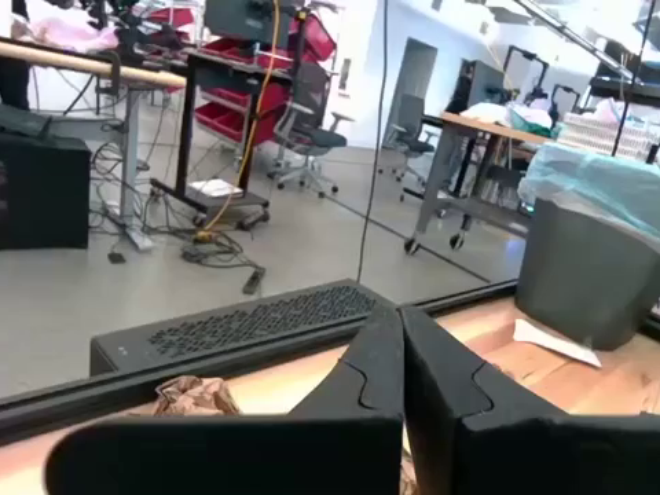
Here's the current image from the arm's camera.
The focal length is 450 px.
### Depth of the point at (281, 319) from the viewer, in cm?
~86.6 cm

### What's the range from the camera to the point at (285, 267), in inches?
~101.4 in

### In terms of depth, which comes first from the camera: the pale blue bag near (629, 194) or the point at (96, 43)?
the pale blue bag near (629, 194)

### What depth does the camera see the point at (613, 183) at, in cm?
~48.2 cm

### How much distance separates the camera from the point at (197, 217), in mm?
~2861 mm

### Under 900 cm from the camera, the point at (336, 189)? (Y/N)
Y

